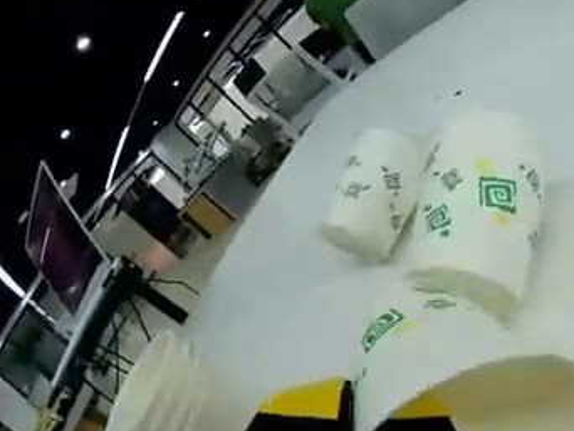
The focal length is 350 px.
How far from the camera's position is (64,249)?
0.615m

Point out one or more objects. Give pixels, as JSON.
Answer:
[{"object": "held cup", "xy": [484, 389]}]

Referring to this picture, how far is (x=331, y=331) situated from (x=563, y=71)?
28.6 cm

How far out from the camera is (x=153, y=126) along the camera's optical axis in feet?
19.753

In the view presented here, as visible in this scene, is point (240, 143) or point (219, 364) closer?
point (219, 364)

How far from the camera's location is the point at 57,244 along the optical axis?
622 mm

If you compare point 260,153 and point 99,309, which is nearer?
point 99,309

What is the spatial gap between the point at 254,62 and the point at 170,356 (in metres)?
4.173

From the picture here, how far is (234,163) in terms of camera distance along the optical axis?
5277mm

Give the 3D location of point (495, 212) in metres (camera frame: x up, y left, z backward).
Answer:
(0.001, -0.082, -0.123)

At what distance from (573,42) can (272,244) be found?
44.6 centimetres

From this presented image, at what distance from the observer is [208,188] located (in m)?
4.858

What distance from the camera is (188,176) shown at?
5462 millimetres

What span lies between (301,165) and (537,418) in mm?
677

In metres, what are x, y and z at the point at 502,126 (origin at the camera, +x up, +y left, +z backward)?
(0.043, -0.101, -0.141)

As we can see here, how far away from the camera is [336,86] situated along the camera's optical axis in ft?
5.893

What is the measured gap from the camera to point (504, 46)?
33.6cm
